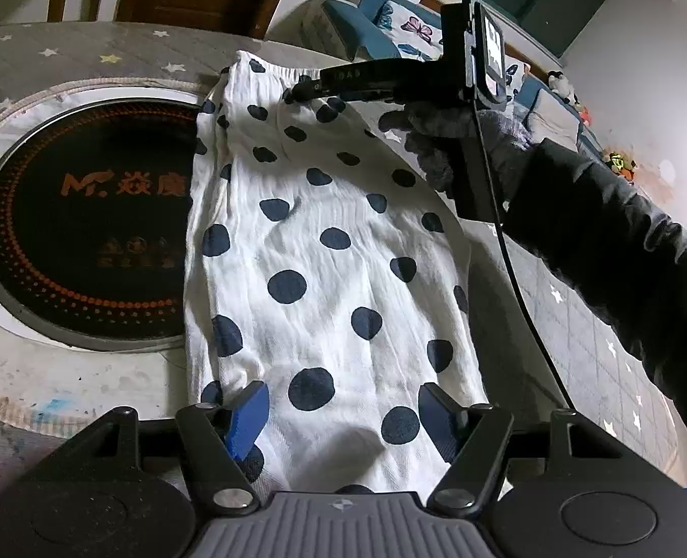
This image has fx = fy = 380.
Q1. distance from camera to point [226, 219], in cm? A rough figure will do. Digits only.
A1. 21

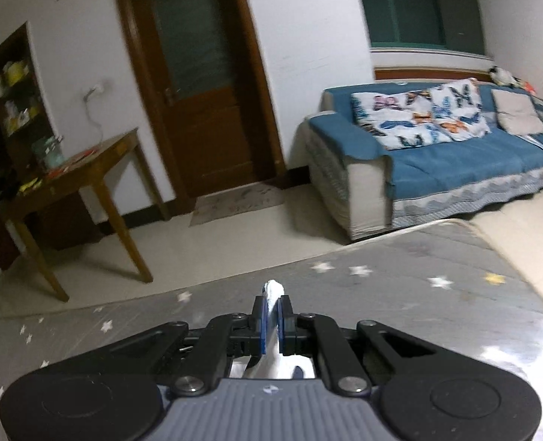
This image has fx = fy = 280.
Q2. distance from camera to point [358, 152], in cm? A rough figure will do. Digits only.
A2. 111

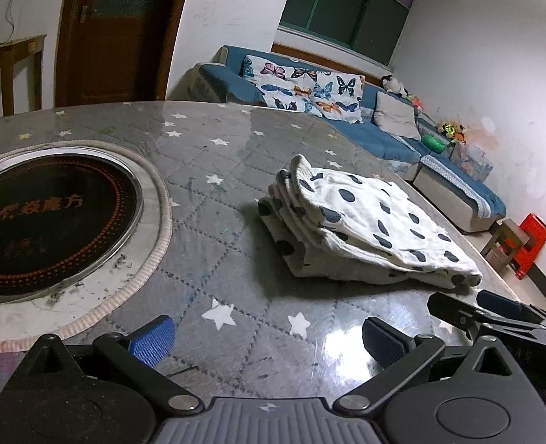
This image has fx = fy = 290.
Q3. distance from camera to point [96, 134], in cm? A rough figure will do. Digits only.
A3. 37

